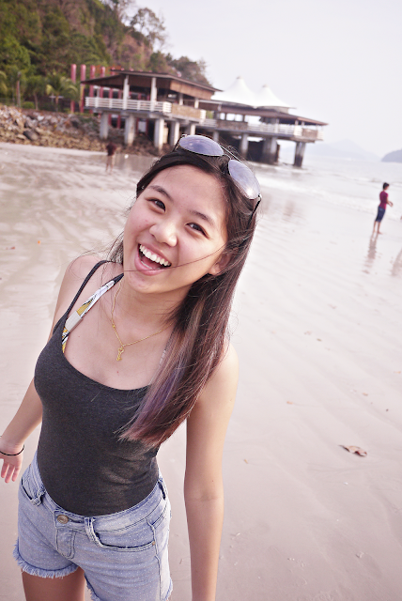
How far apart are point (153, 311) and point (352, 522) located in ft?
6.98

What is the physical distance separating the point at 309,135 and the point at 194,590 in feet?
154

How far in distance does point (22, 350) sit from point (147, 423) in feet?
9.94

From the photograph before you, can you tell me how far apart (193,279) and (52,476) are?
798 mm

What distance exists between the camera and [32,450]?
283 centimetres

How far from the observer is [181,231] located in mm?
1274

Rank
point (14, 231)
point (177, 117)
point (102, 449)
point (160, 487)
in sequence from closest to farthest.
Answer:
point (102, 449) < point (160, 487) < point (14, 231) < point (177, 117)

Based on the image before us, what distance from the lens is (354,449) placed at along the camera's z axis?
10.6ft

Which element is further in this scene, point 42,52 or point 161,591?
point 42,52

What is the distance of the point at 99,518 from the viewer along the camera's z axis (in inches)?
52.4

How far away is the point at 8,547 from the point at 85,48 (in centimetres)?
5157

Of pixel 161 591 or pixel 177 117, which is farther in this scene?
pixel 177 117

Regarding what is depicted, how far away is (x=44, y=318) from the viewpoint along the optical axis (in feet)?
14.6

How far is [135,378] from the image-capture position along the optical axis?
134cm

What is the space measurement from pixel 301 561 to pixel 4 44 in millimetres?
41525

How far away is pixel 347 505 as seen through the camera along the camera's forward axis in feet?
9.02

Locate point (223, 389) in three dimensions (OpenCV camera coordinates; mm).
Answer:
(69, 279, 1315)

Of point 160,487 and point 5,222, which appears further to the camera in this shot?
point 5,222

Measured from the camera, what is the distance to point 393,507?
277 cm

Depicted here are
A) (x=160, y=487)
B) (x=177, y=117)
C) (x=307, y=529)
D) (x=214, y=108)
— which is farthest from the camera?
(x=214, y=108)

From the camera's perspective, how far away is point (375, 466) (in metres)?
3.10

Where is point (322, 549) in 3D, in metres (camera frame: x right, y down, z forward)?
(0.70, 1.45, 2.42)

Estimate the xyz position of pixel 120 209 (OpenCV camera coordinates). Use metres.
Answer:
(-1.88, -2.12, 9.79)
